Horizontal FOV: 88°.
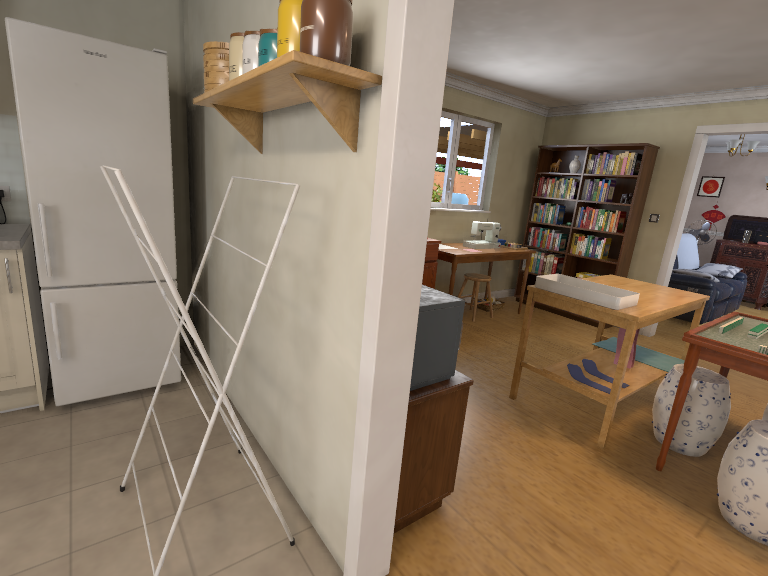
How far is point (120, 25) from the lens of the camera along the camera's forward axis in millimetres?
2358

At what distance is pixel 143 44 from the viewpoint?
8.017 feet

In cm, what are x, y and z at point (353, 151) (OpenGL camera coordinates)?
(-8.5, 38.2, -112.0)

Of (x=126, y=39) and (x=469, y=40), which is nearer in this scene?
(x=126, y=39)

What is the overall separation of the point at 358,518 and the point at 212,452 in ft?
3.300

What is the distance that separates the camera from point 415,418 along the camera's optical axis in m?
1.437

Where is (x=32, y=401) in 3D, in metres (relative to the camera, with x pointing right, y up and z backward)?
(-1.876, -0.606, -2.134)

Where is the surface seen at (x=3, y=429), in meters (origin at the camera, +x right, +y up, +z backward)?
(-1.852, -0.689, -1.947)

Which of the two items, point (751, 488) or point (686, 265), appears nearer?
point (751, 488)

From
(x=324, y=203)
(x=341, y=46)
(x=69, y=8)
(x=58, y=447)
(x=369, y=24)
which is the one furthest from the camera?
(x=69, y=8)

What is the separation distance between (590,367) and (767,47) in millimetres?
2372

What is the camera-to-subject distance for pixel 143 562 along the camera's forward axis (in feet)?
4.460

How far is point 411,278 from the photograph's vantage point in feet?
3.633

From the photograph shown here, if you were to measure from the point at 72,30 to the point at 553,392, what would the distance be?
3.711 meters

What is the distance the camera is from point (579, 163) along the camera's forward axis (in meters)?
4.509

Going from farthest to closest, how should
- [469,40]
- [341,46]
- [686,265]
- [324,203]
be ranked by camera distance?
[686,265] → [469,40] → [324,203] → [341,46]

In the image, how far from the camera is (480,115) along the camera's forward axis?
4.279m

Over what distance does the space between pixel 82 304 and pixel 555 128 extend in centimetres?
503.1

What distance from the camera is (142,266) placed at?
7.103ft

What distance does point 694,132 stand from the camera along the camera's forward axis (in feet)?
12.445

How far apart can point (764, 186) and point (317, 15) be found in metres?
8.015

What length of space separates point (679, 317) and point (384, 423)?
5.154 m
